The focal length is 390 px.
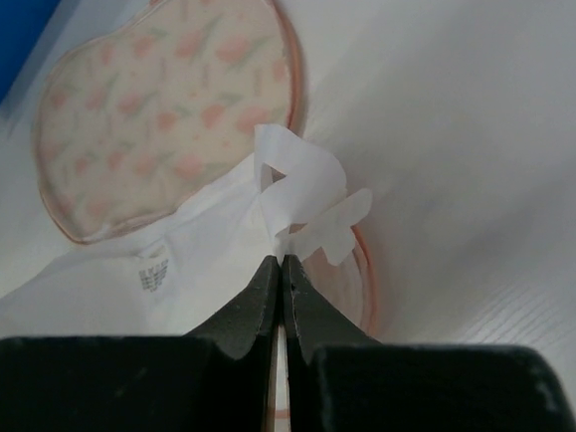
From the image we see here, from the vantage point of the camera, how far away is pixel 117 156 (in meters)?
0.373

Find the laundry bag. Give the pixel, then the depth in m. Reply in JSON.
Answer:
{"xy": [152, 109], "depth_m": 0.354}

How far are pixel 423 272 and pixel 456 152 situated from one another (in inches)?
3.16

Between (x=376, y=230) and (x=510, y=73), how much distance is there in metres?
0.128

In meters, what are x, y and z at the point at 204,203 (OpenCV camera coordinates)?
(-0.064, -0.010, 0.300)

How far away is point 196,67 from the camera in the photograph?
0.332 meters

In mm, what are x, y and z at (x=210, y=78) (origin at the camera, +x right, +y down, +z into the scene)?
(-65, -116, 326)

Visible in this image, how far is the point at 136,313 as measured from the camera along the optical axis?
313 mm

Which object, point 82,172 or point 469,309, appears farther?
point 82,172

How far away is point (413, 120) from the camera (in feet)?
0.848

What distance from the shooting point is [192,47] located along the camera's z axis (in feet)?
1.094

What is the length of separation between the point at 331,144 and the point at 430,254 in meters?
0.102

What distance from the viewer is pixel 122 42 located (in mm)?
368

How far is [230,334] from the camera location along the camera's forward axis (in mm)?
79

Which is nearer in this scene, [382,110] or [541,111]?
[541,111]

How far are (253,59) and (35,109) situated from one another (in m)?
0.277

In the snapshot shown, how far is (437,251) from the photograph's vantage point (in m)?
0.253
